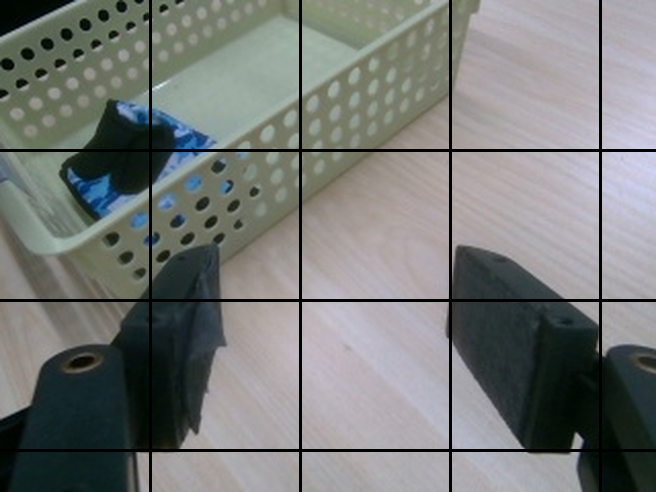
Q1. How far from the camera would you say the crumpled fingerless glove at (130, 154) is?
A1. 11.1 inches

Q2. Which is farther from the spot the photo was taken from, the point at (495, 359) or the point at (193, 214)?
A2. the point at (193, 214)

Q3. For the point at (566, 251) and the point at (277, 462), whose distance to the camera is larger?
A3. the point at (566, 251)

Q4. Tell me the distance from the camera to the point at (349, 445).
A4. 7.9 inches

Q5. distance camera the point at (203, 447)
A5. 8.0 inches

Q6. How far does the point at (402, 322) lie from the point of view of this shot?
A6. 9.1 inches

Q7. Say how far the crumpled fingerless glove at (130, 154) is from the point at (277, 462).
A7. 8.2 inches

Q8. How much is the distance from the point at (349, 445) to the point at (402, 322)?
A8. 2.6 inches

